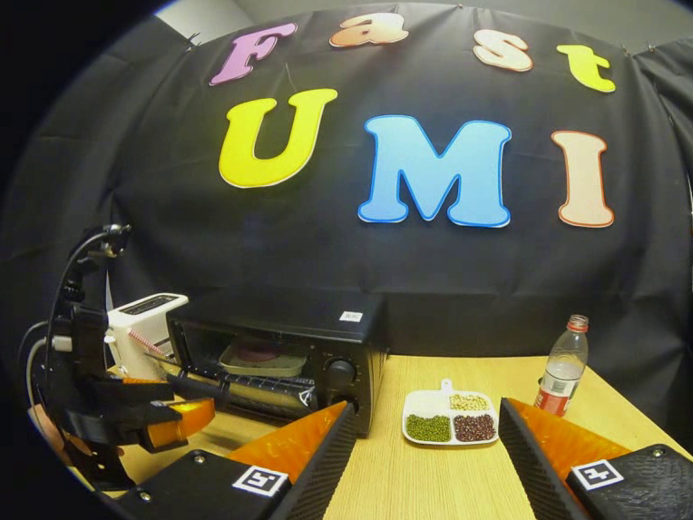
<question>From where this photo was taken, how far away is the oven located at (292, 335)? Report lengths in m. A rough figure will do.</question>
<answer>About 0.35 m from the camera.</answer>
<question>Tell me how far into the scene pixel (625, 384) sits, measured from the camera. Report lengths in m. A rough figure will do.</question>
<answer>The depth is 0.46 m.</answer>
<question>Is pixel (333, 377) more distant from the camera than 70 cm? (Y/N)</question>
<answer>N</answer>
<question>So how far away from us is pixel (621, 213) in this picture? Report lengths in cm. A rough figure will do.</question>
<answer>Approximately 49 cm.</answer>
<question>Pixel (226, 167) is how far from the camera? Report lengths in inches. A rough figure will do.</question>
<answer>That's 28 in.</answer>
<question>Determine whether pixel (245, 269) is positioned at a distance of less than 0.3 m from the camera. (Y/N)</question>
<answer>N</answer>
